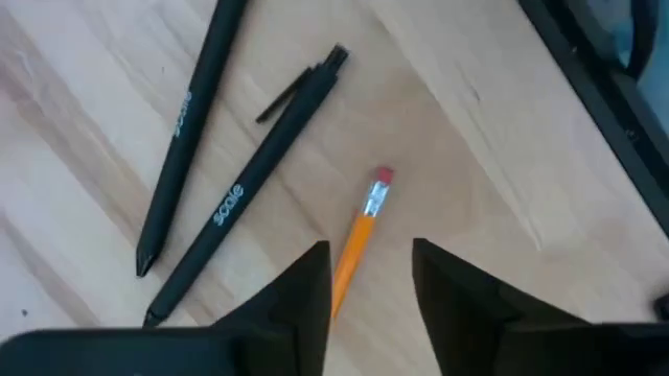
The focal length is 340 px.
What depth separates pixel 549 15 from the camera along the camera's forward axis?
112 mm

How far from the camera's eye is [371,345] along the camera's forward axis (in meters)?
0.14

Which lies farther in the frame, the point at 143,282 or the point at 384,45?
the point at 143,282

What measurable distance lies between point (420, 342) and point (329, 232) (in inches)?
2.30

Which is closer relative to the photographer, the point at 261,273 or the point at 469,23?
the point at 469,23

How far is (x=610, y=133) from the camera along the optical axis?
4.61 inches

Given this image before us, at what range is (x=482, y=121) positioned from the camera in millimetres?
121

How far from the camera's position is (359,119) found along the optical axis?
12.3cm

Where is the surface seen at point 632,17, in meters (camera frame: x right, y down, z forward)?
(0.098, -0.058, 0.111)

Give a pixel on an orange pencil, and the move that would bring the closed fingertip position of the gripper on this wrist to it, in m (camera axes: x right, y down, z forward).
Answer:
(362, 232), offset (-0.001, -0.004, 0.018)

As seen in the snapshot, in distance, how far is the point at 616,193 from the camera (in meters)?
0.12

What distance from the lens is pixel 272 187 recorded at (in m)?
0.13

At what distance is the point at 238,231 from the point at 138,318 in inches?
2.39

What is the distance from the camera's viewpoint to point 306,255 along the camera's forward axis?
0.307ft

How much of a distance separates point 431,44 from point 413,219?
63 millimetres

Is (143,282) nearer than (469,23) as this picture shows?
No

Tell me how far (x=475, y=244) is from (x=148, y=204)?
12.9 cm

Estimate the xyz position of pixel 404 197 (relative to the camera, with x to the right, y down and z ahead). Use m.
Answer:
(0.025, 0.002, 0.127)
